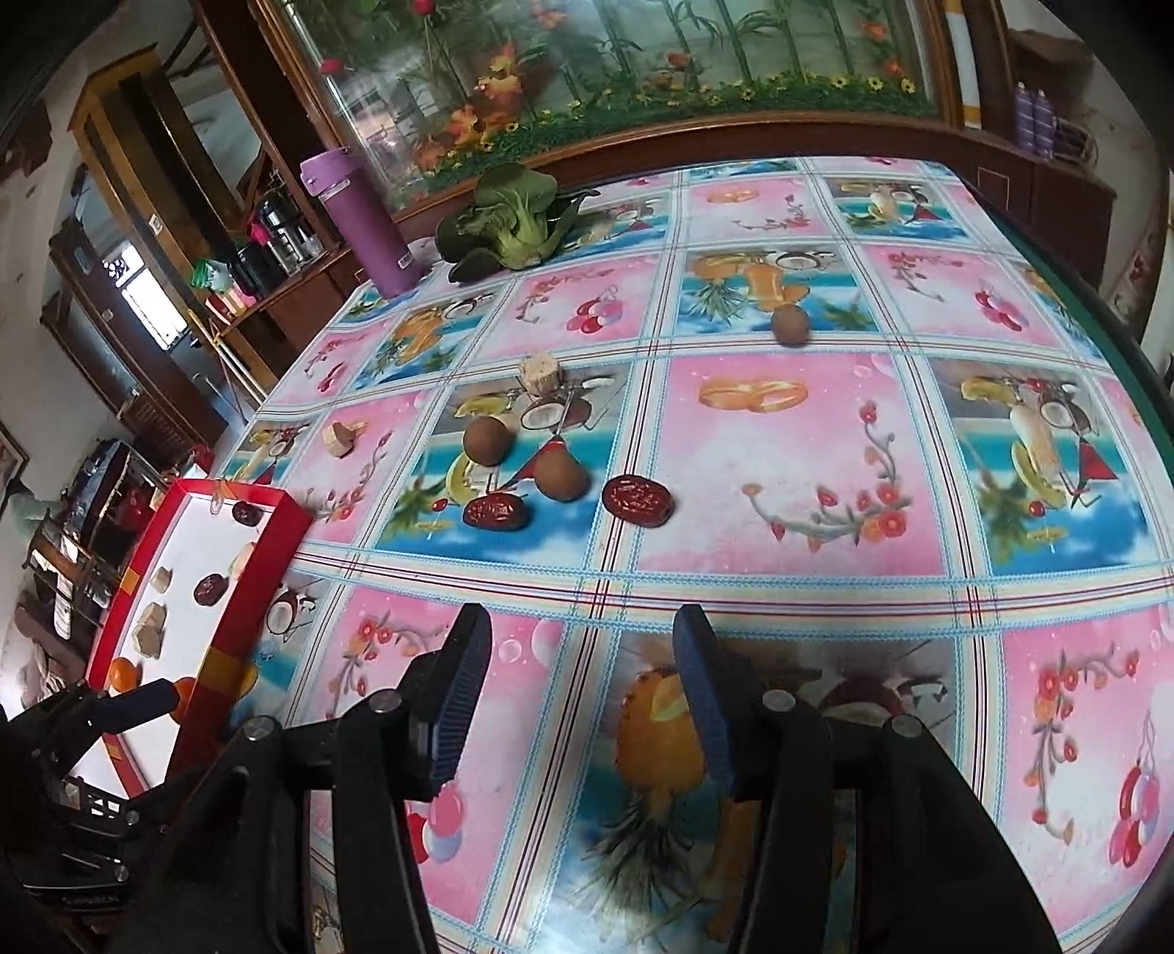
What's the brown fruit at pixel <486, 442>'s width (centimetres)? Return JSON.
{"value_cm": 2.5}
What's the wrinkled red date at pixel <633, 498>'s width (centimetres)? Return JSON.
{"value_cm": 1.8}
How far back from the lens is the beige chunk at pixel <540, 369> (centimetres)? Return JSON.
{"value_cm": 24.6}
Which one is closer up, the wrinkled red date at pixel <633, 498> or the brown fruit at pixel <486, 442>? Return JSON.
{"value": "wrinkled red date"}
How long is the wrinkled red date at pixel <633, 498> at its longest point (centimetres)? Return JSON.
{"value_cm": 2.9}
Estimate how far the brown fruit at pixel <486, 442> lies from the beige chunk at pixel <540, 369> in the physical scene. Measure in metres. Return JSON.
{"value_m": 0.056}
